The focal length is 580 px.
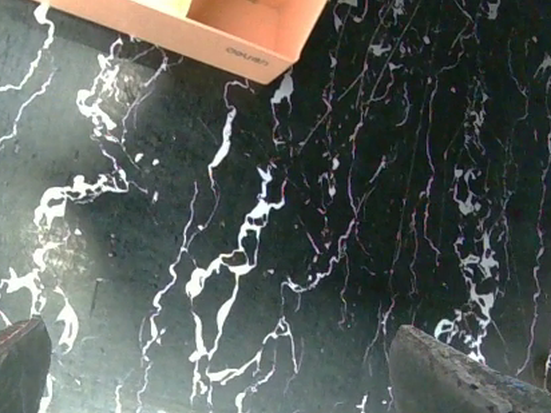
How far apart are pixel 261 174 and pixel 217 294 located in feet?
0.309

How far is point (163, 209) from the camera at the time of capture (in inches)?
15.16

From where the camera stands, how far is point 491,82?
0.552 meters

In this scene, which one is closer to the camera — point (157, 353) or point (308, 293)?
point (157, 353)

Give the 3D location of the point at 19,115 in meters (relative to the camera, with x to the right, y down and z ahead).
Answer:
(-0.159, -0.057, 0.352)

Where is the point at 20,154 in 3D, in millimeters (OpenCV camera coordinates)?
(-158, -32, 348)

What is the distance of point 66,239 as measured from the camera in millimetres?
352

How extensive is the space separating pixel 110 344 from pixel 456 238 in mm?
301

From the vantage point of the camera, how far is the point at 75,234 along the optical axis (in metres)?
0.355

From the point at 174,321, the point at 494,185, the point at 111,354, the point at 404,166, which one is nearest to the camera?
the point at 111,354

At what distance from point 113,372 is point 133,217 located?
0.101m

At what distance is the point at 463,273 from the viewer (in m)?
0.498

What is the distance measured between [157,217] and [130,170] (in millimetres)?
35

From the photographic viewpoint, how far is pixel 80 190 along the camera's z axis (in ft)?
1.185

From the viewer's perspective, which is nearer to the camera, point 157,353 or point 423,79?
point 157,353

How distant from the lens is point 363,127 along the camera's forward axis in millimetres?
474

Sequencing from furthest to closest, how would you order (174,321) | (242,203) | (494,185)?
(494,185) > (242,203) > (174,321)

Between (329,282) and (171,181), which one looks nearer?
(171,181)

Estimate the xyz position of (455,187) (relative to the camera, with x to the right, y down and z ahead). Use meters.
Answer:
(0.151, -0.015, 0.510)

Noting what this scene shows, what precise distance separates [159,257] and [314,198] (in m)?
0.130

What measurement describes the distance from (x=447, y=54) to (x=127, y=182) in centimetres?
31.3

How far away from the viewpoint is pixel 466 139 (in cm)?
52.5

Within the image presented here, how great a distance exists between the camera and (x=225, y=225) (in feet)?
1.325
